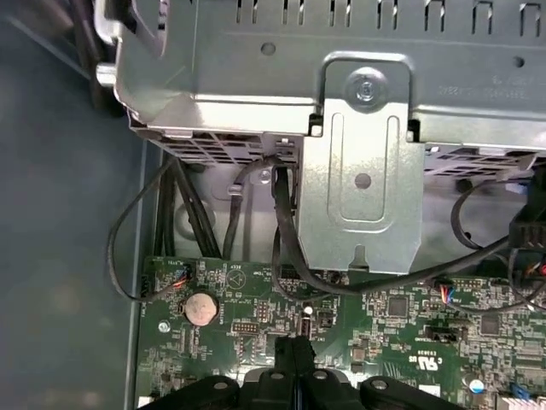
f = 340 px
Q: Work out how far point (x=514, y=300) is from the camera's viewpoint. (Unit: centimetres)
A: Depth: 20.9 cm.
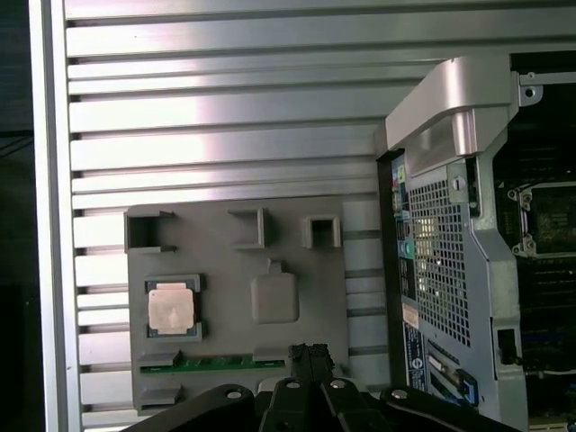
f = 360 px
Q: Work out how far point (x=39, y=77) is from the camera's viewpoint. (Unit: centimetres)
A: Depth: 36.7 cm.
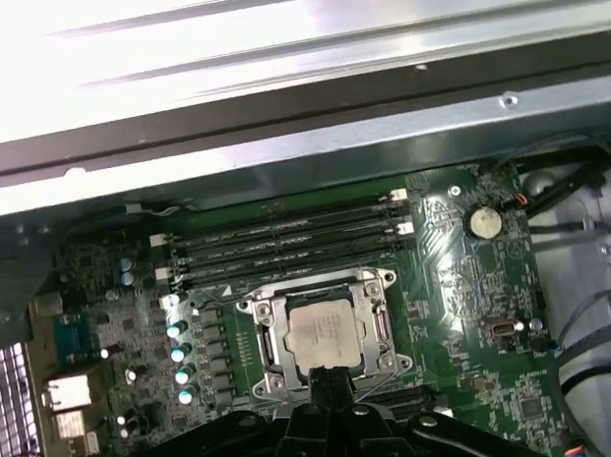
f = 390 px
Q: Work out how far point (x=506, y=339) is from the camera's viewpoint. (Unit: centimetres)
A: Depth: 24.6 cm.
